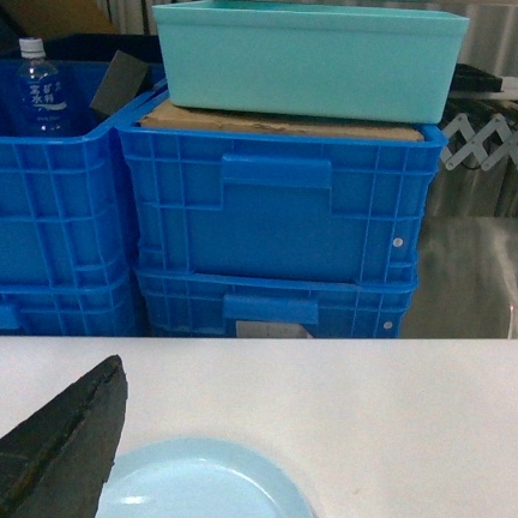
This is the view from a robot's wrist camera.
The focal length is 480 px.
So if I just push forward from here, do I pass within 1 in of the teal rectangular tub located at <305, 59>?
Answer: Yes
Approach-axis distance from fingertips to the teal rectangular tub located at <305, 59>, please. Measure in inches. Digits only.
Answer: 17.5
